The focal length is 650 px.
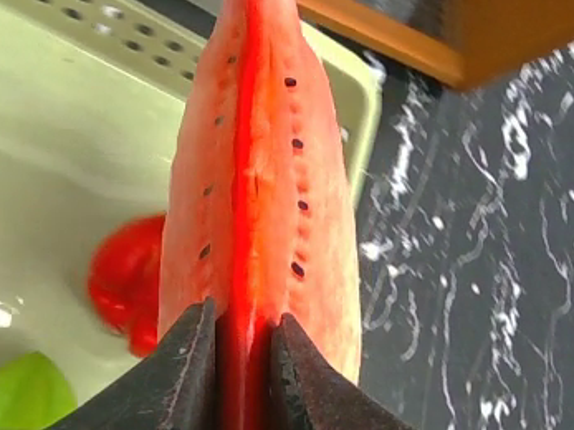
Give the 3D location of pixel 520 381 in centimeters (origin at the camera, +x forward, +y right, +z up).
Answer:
(41.7, 14.8, -10.6)

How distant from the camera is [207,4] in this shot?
0.850ft

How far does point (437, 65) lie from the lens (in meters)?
0.395

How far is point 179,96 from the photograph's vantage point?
32.4cm

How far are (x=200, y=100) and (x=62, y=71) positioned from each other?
0.143 meters

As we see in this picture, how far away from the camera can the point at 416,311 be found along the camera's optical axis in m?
0.383

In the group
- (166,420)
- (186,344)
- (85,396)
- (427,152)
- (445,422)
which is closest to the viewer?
(166,420)

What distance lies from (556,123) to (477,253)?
135mm

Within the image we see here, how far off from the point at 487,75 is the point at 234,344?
310 millimetres

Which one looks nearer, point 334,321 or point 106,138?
point 334,321

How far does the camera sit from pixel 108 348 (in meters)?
0.285

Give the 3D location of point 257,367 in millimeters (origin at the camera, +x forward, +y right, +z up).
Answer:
(131, -6, -31)

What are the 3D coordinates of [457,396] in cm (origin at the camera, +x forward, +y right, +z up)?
(38.7, 10.1, -10.8)

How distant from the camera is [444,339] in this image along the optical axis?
390 mm

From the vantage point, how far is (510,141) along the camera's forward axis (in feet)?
1.485

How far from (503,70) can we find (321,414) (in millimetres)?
343

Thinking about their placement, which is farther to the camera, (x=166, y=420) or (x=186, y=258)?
(x=186, y=258)

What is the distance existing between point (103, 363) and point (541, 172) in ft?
1.086

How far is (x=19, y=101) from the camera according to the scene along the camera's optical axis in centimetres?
28.3

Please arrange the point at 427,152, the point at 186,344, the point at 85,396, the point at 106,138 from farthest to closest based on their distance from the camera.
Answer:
the point at 427,152, the point at 106,138, the point at 85,396, the point at 186,344

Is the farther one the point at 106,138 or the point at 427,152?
the point at 427,152

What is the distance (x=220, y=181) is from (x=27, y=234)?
0.494 ft

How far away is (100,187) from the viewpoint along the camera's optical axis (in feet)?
0.969
